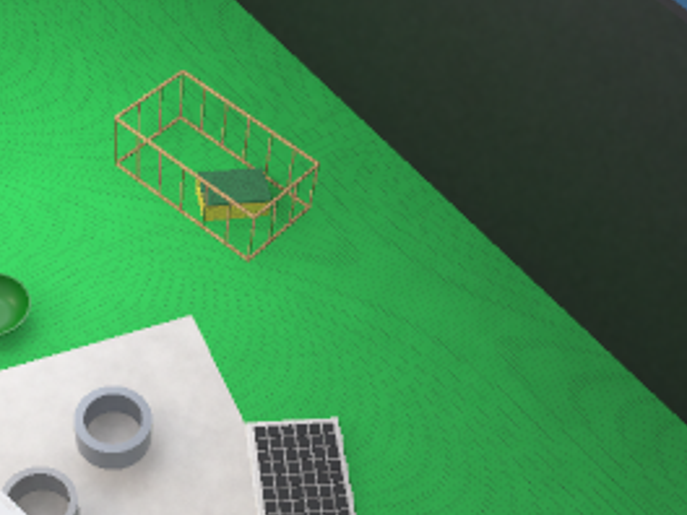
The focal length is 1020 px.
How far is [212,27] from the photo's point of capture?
1891mm

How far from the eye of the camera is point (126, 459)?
1.29 m

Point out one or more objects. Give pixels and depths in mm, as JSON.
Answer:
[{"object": "sponge", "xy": [240, 188], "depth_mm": 1606}]

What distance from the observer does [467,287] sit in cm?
161.1

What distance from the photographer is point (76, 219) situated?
1.56 m

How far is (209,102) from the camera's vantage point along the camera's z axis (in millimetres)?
1770

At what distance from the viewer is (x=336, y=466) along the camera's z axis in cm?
135.1

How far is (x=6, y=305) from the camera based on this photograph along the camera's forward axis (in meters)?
1.44
